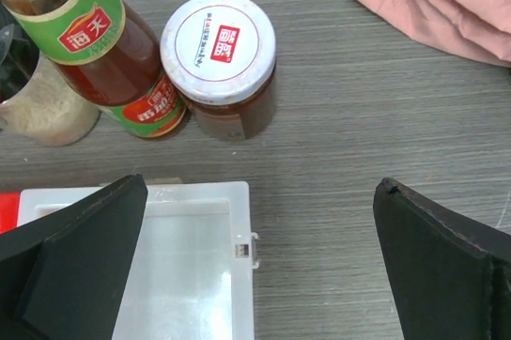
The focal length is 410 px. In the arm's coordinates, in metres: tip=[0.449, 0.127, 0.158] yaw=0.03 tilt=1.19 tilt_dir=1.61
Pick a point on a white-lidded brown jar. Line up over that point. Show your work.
White-lidded brown jar: pixel (217, 38)
Where the gripper would land: (267, 226)
Offset right in the picture ~ -0.021 m
Offset up in the picture ~ 0.087 m
Picture right, in the arm's axes = (cos(yaw), sin(yaw)) = (cos(0.03), sin(0.03)) = (1.000, 0.030)
Picture up, in the arm's axes = (-sin(yaw), cos(yaw)) = (-0.030, 1.000)
Move = offset right * picture right + offset up * picture up = -0.021 * (1.000, 0.030) + 0.087 * (-0.030, 1.000) = (-0.024, 0.086) m
Target = tip + move = (0.449, 0.127) + (-0.024, 0.086) = (0.425, 0.213) m
Distance to move = sqrt((-0.024)**2 + 0.086**2) = 0.089 m
Lined up already (within 0.02 m)? 0.089 >= 0.02, so no
